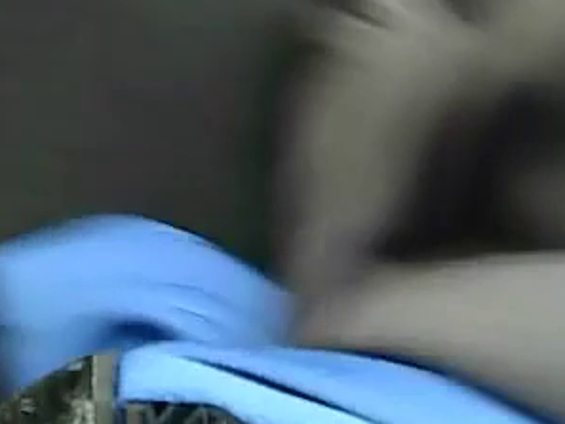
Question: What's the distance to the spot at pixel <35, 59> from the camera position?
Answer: 7.2 in

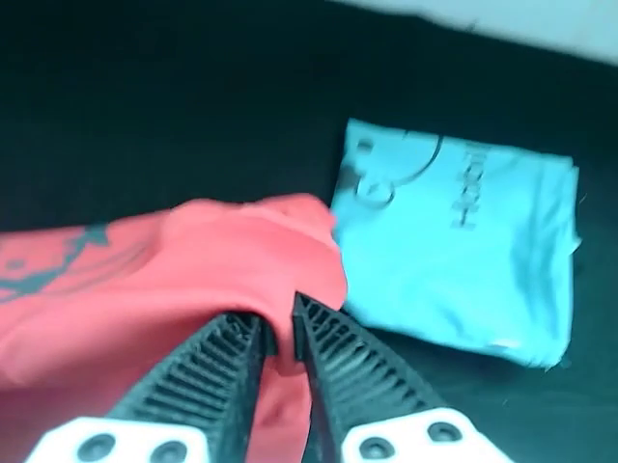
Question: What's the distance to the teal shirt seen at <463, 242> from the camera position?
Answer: 12.1 in

